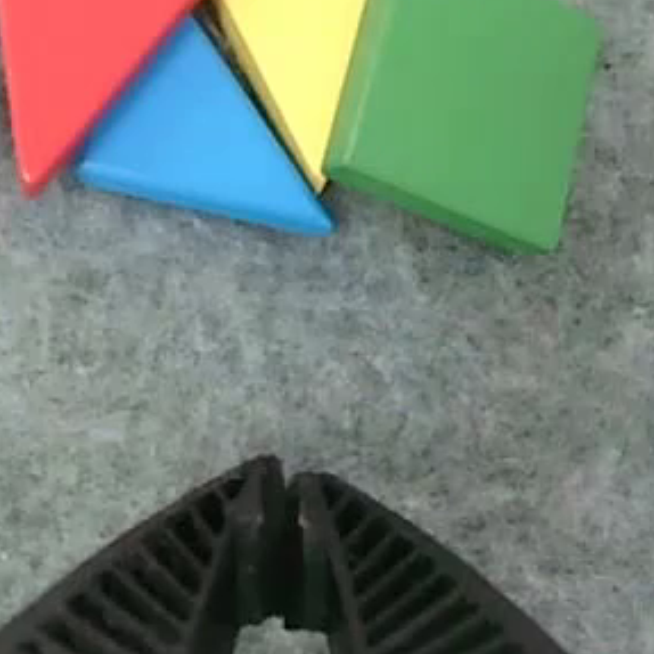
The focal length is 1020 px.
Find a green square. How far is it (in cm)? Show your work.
Pixel: (463, 101)
Opposite edges: (352, 55), (582, 118)
Apparent size = sqrt((582 - 352)**2 + (118 - 55)**2) = 238 px
Physical size ~ 3.4 cm
Distance from the camera = focal length * physical size / apparent size = 1020 * 3.4 / 238 = 14.6 cm
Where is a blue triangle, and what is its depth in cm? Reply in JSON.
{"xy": [185, 140], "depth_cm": 13.6}
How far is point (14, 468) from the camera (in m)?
0.134
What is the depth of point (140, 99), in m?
0.136
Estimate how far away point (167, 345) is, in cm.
14.0
